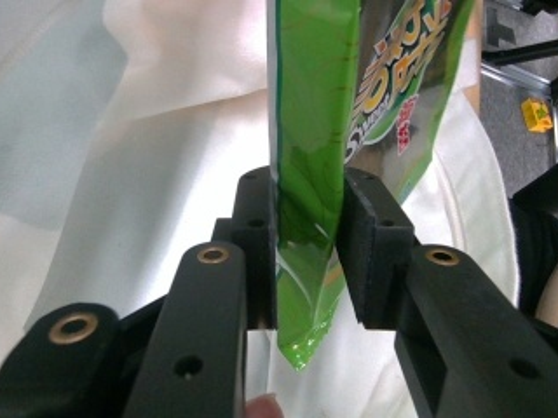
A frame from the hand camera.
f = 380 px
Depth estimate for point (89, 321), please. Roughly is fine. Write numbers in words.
six centimetres

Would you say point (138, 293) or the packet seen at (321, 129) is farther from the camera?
point (138, 293)

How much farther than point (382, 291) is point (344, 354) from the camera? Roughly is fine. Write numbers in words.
ten centimetres

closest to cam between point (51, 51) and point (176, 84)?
point (51, 51)

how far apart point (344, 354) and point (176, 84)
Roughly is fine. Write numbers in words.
seventeen centimetres

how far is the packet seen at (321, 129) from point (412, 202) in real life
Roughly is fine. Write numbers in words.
thirteen centimetres

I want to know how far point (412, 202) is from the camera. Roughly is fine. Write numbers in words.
twenty centimetres

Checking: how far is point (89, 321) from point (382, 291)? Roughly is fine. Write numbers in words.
six centimetres

